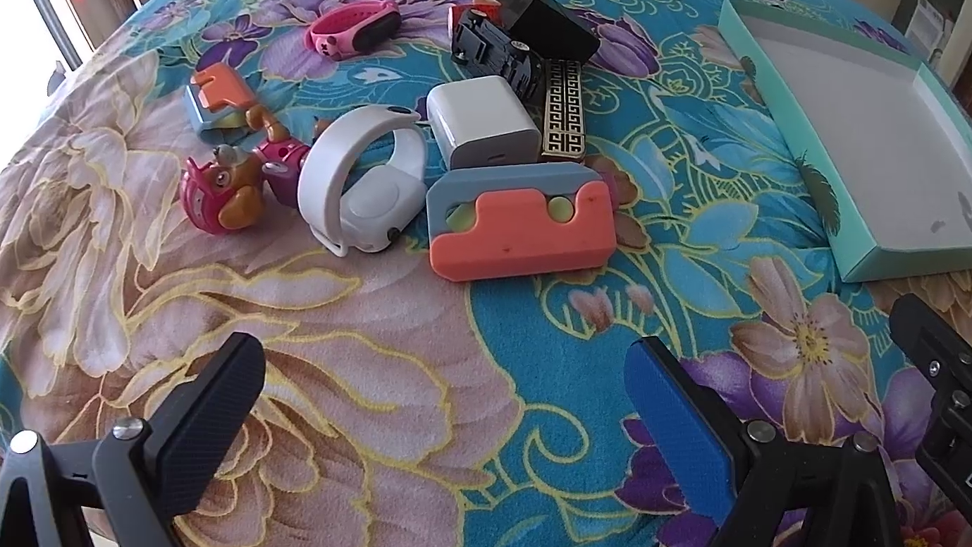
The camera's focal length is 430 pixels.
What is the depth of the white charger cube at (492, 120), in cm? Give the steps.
Physical size ≈ 4.4 cm
Opposite edges: (431, 127), (530, 117)
Apparent size = √((530 − 431)² + (127 − 117)²) = 100 px
Distance = focal length × physical size / apparent size = 430 × 4.4 / 100 = 18.9 cm
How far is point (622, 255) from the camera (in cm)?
16.7
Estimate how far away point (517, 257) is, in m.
0.152
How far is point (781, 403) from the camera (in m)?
0.117
